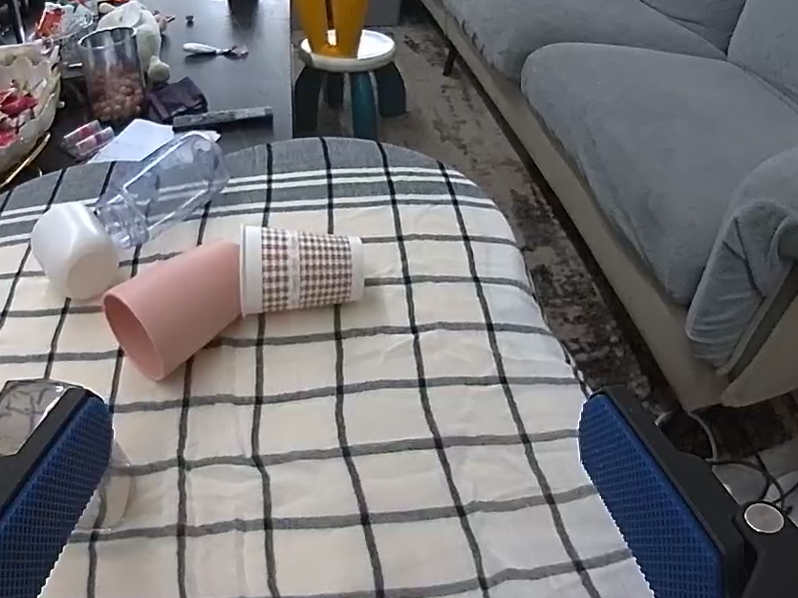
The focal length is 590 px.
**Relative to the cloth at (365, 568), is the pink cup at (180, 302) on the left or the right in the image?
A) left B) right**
A

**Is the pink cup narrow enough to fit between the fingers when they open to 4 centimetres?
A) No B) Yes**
A

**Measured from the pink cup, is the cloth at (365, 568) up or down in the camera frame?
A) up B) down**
B

